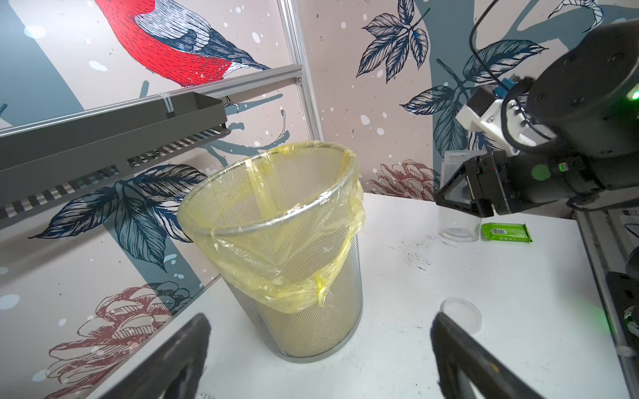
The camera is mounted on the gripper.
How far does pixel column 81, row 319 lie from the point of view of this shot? 17.1 inches
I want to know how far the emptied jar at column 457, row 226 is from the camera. 22.1 inches
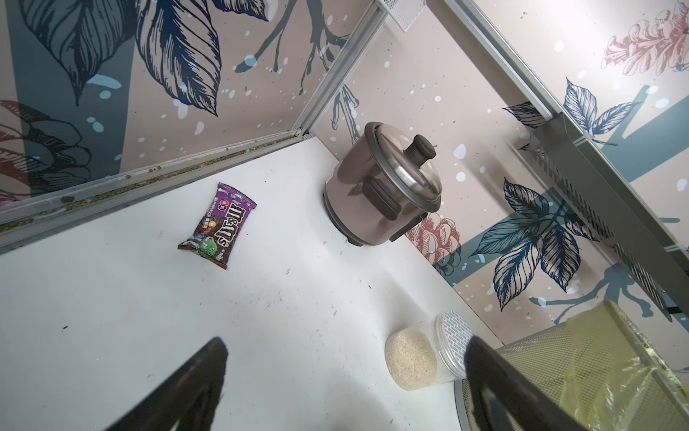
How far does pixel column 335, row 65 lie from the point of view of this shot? 23.6 inches
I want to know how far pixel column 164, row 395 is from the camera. 2.6 inches
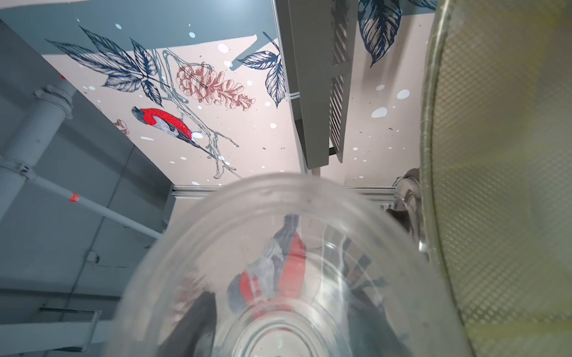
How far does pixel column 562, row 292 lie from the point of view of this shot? 5.2 inches
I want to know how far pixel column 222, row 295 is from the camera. 6.0 inches
